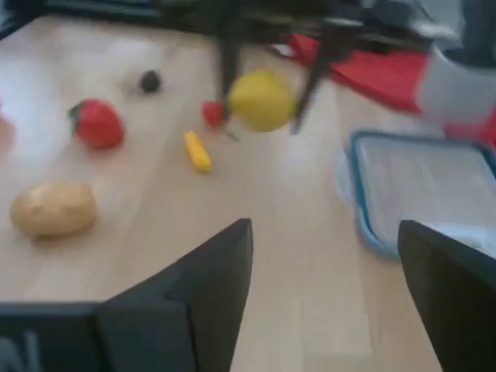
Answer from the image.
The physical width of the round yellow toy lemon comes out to 4.5 cm.
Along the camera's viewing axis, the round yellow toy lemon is 22.1 cm out.
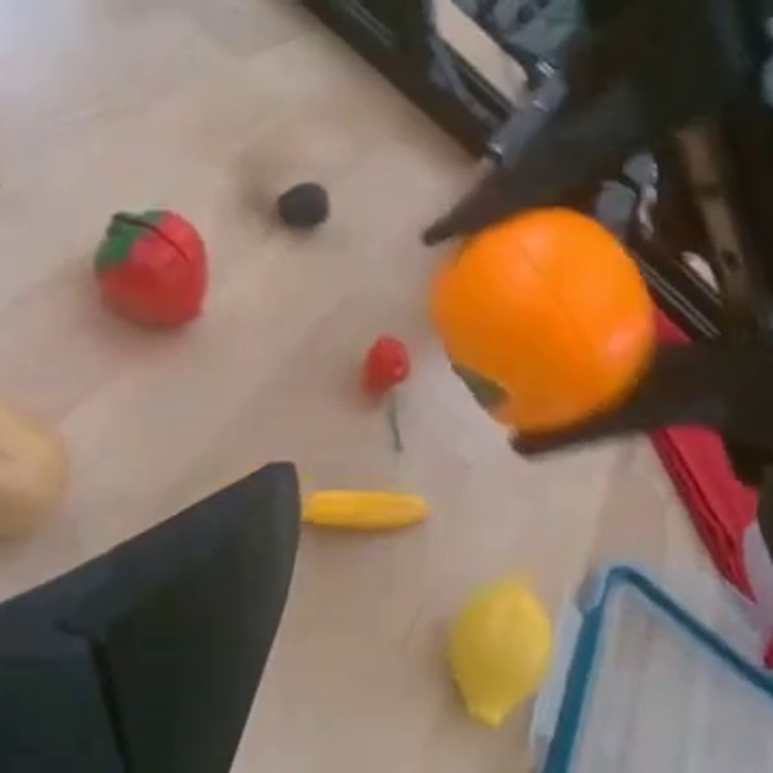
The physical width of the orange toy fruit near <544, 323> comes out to 4.9 cm.
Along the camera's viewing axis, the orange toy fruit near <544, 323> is 15.2 cm out.
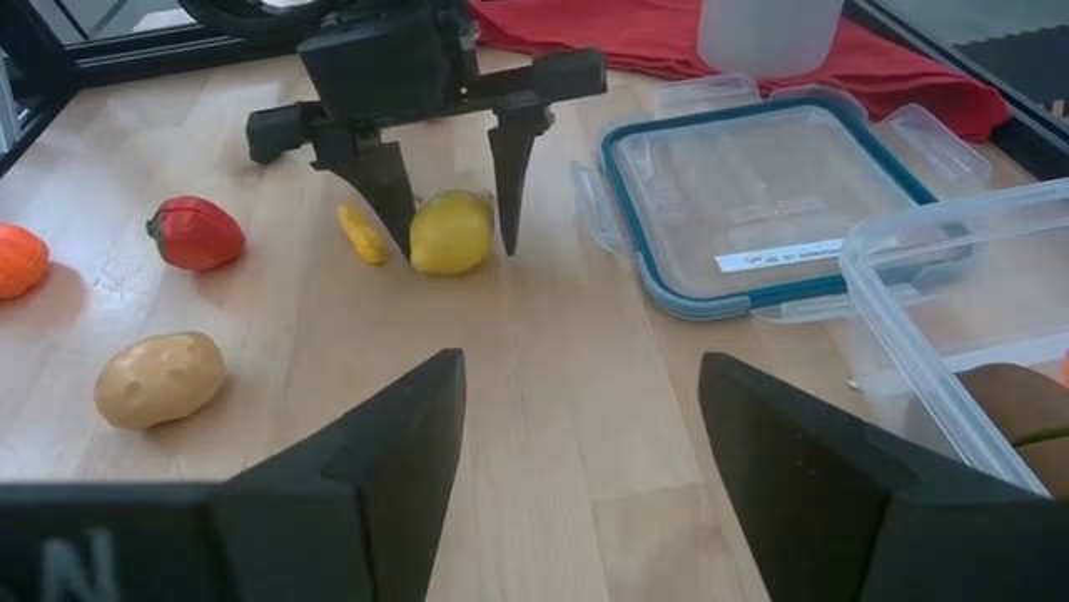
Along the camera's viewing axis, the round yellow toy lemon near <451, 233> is 28.8 cm out.
